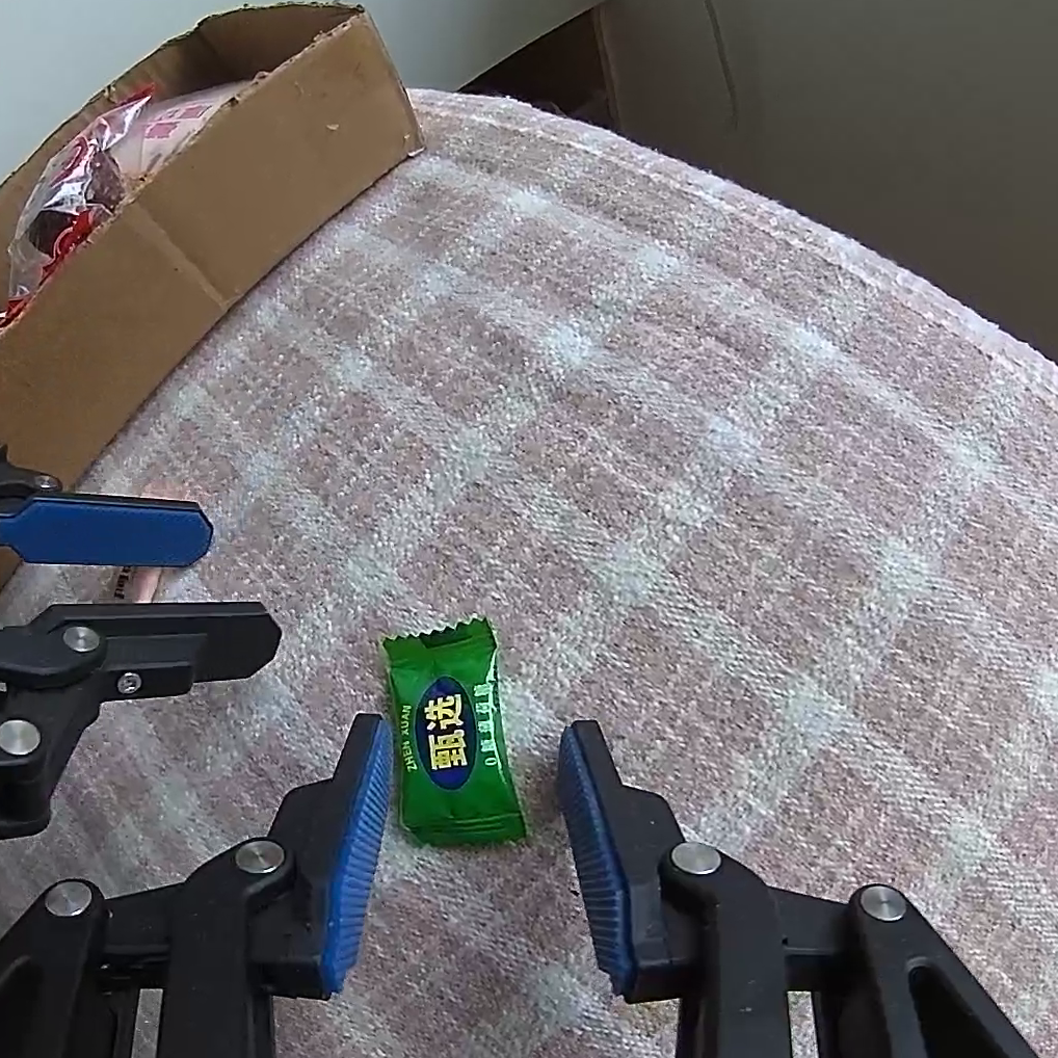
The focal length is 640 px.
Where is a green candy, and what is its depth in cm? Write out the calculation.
Pixel: (444, 675)
Edge pixels: (433, 632), (466, 843)
Span in pixels = √((466 - 433)² + (843 - 632)²) = 214 px
Actual span ≈ 4.5 cm
Distance = focal length × actual span / span in pixels = 640 × 4.5 / 214 = 13.5 cm
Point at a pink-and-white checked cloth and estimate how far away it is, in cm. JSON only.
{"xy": [866, 590], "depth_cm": 11.6}
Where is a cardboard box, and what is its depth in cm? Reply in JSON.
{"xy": [322, 122], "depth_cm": 16.5}
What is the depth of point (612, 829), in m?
0.085
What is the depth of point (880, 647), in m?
0.112
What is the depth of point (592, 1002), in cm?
10.7
